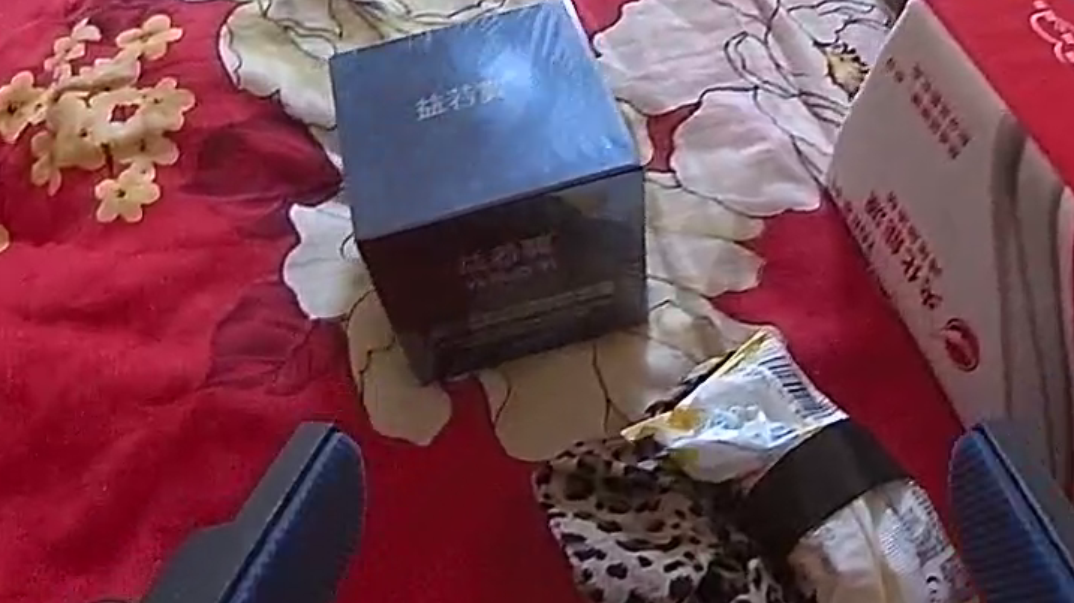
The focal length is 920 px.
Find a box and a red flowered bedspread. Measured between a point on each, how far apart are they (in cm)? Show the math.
Box: pixel (486, 145), depth ~ 23.1 cm
Red flowered bedspread: pixel (18, 274), depth ~ 25.1 cm
Difference in the image plane ~ 17.4 cm
Depth difference = 25.1 - 23.1 = 2.0 cm
Total distance = sqrt(difference in the image plane**2 + depth difference**2) = sqrt(17.4**2 + 2.0**2) = 17.5 cm
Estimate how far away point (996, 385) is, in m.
0.24
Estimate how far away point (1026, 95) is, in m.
0.23
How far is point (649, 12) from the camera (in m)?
0.35
